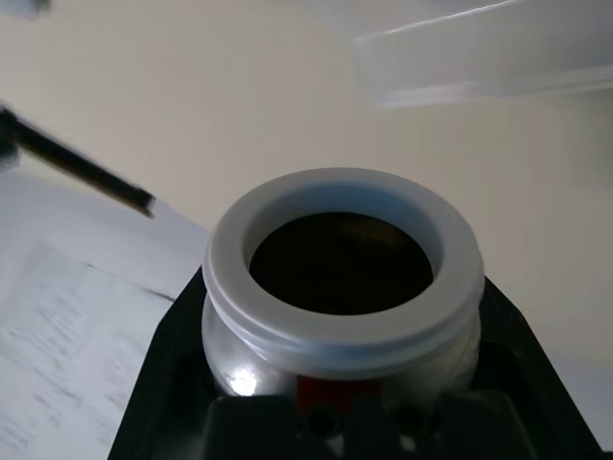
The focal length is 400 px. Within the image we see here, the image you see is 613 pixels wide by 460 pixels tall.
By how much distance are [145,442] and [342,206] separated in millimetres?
62

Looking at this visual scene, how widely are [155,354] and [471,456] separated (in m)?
0.058

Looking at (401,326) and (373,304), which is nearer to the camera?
(401,326)

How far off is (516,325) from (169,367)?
70mm

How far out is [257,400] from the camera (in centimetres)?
6.2

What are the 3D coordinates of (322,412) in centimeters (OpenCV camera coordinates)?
(0.3, 2.8, 6.1)

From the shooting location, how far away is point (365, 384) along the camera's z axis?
6.6cm

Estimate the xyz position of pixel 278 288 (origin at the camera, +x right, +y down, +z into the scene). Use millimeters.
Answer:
(-7, 14, 98)

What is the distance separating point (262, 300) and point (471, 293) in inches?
1.44

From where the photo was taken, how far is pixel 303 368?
6.6cm

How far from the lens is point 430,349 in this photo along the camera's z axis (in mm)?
66

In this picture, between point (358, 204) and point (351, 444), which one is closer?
point (351, 444)

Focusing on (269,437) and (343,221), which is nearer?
(269,437)

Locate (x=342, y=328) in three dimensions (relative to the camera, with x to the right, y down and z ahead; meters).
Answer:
(0.006, 0.016, 0.065)

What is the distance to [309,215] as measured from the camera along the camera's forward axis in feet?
0.315

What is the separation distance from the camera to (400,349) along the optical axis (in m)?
0.064

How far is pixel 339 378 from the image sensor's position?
0.066 m

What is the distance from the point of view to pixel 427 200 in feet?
0.288

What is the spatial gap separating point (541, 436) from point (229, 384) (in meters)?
0.055

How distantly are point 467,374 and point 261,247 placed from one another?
1.99 inches

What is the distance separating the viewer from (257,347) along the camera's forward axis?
6.8 cm
